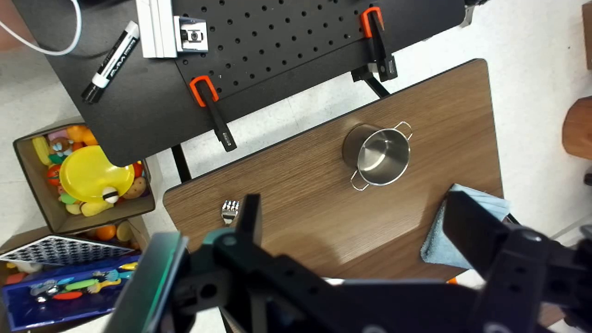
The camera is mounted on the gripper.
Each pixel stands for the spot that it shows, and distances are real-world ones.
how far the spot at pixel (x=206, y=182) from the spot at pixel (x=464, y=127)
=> Approximately 51.7 centimetres.
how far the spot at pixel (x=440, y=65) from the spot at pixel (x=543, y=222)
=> Approximately 123.5 centimetres.
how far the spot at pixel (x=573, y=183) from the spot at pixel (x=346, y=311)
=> Approximately 247.2 centimetres.
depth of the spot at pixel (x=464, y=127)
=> Approximately 68.8 centimetres.
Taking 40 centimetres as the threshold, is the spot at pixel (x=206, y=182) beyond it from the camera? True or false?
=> True.
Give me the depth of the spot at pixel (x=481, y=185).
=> Approximately 74.9 centimetres.
